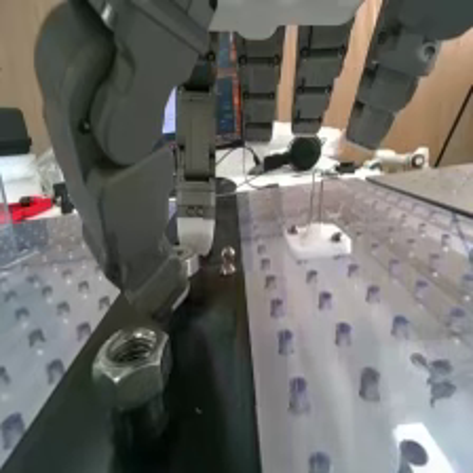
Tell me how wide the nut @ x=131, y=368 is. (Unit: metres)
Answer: 0.020 metres
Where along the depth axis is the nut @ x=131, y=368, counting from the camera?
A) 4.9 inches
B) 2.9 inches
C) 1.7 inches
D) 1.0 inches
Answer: B
